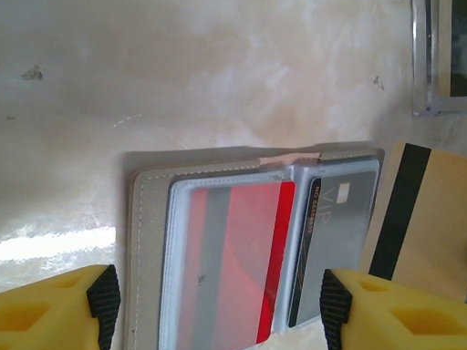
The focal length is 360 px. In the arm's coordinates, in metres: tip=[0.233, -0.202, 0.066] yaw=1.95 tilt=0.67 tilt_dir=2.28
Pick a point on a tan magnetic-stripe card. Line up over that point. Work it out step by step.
Tan magnetic-stripe card: at (443, 205)
Going straight down, the gripper lands at: (140, 219)
Offset right in the image ≈ 0.150 m
Offset up in the image ≈ -0.017 m (measured parallel to the ground, though from here the point appears above the landing spot)
Image right, in the arm's axes = (cos(yaw), sin(yaw)) = (cos(1.95), sin(1.95)) = (-0.370, 0.929)
Image up, in the arm's axes = (-sin(yaw), cos(yaw)) = (-0.929, -0.370)
Move = offset right * image right + offset up * image up = 0.150 * (-0.370, 0.929) + (-0.017) * (-0.929, -0.370) = (-0.040, 0.146) m
Goal = tip + move = (0.233, -0.202) + (-0.040, 0.146) = (0.193, -0.056) m
Length of the move = sqrt((-0.040)^2 + 0.146^2) = 0.151 m
Lined up before moving (within 0.02 m)? 0.151 >= 0.02, so no
